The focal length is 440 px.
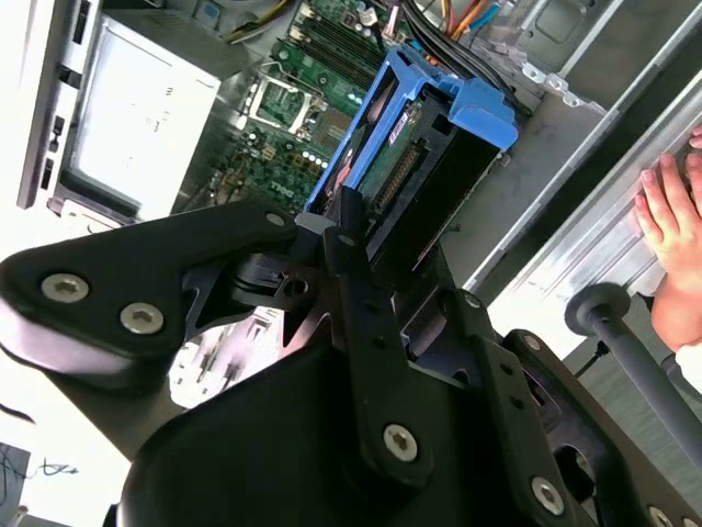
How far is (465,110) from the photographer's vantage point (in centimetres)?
11.2

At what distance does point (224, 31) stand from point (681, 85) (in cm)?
36.8

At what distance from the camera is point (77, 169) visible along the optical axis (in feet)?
1.05

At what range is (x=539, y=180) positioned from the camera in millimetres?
344

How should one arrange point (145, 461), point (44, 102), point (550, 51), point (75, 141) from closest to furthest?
point (145, 461)
point (44, 102)
point (75, 141)
point (550, 51)

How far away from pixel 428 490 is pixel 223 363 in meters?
0.59

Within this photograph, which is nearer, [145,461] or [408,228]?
[145,461]

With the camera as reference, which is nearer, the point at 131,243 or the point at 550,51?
the point at 131,243

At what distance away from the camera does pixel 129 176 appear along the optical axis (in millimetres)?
322

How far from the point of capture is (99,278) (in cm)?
7.0

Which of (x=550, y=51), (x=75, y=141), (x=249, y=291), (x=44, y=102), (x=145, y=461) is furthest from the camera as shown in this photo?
(x=550, y=51)

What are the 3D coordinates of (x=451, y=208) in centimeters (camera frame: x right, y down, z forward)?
(3.0, -1.6, 12.9)

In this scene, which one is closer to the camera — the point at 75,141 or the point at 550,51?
the point at 75,141

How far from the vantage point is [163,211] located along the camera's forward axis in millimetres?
336

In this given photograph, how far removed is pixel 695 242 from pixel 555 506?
53.9 cm

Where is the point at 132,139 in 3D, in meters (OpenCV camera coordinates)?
(-0.156, -0.087, 0.308)

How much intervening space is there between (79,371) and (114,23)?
0.940 feet

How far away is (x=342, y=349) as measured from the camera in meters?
0.08

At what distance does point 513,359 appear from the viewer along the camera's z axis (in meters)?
0.10

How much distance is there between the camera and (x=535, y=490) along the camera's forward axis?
0.07 metres

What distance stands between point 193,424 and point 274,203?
43.2cm

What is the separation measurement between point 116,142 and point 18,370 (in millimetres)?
291

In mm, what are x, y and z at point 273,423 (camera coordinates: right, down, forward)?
(-12, 25, 66)
